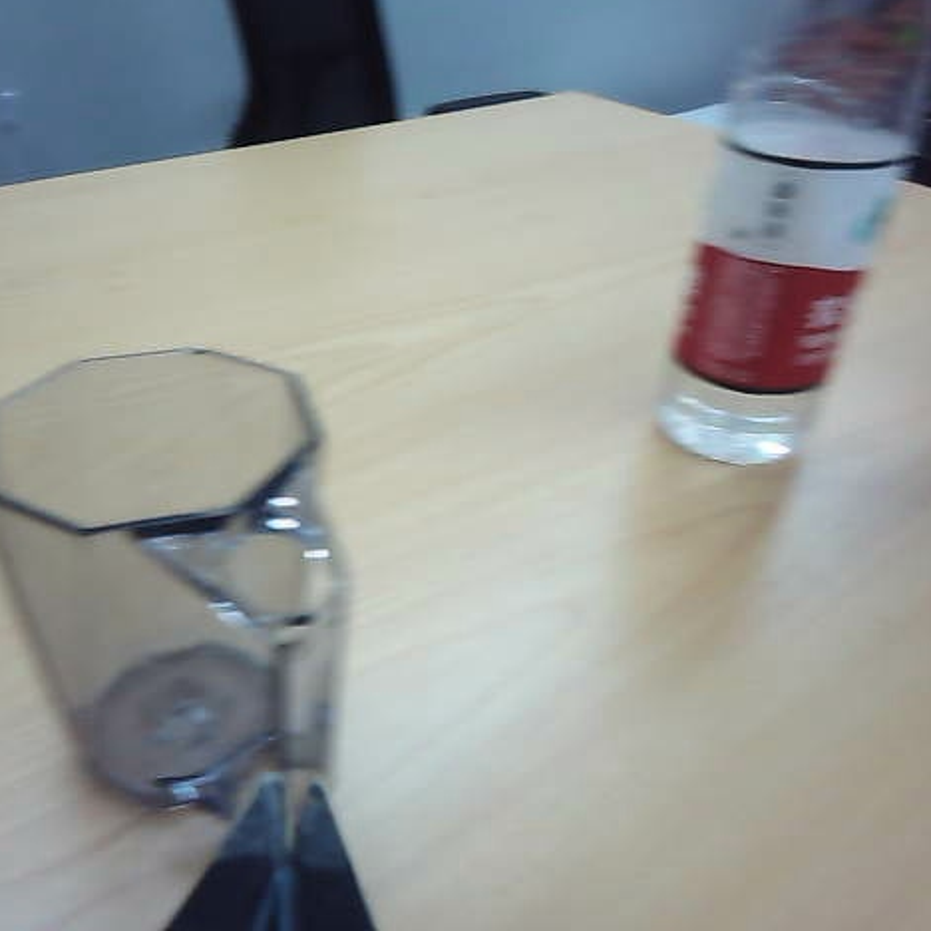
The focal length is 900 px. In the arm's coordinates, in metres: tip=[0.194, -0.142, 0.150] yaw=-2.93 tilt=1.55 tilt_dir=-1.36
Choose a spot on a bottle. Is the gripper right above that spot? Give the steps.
Bottle: pixel (826, 104)
Where the gripper would land: below the picture
Error right in the picture ≈ 0.156 m
Error up in the picture ≈ 0.258 m
Picture right, in the arm's axes = (cos(yaw), sin(yaw)) = (cos(-2.93), sin(-2.93)) = (-0.978, -0.210)
Picture up, in the arm's axes = (-sin(yaw), cos(yaw)) = (0.210, -0.978)
Move = error right × picture right + error up × picture up = 0.156 × (-0.978, -0.210) + 0.258 × (0.210, -0.978) = (-0.098, -0.285) m
Goal = tip + move = (0.194, -0.142) + (-0.098, -0.285) = (0.096, -0.427) m
Length of the move = √((-0.098)² + (-0.285)²) = 0.301 m
Lined up (within 0.02 m)? 0.301 ≥ 0.02, so no
